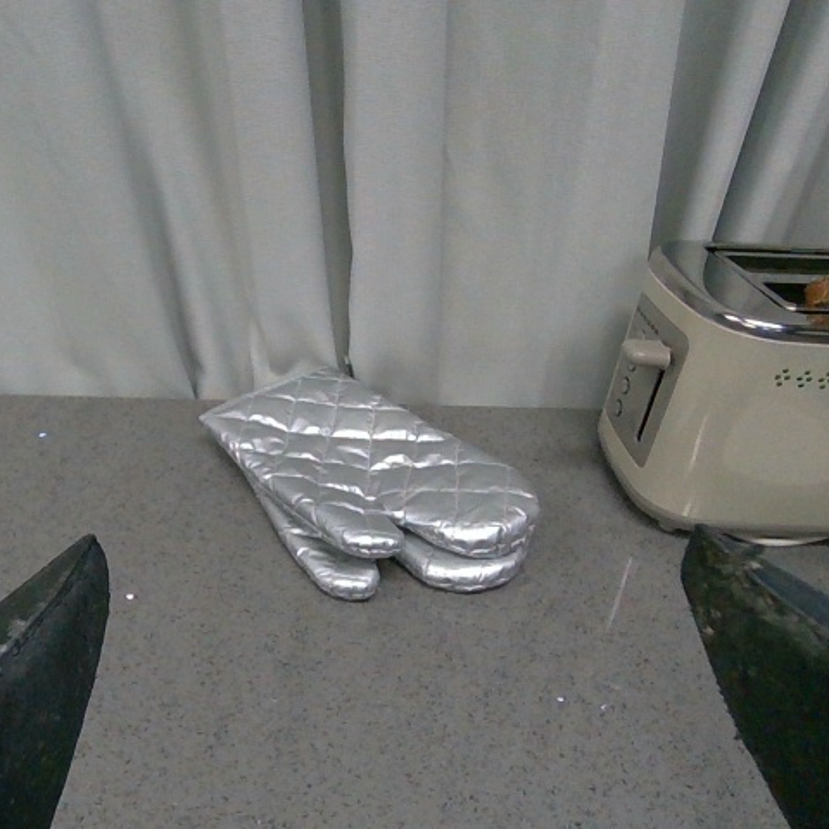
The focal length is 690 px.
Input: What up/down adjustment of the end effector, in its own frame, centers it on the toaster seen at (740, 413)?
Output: down 0.157 metres
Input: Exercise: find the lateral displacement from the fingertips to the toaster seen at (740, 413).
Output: right 0.271 metres
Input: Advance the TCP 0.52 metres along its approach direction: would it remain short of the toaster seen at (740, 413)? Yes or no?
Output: no
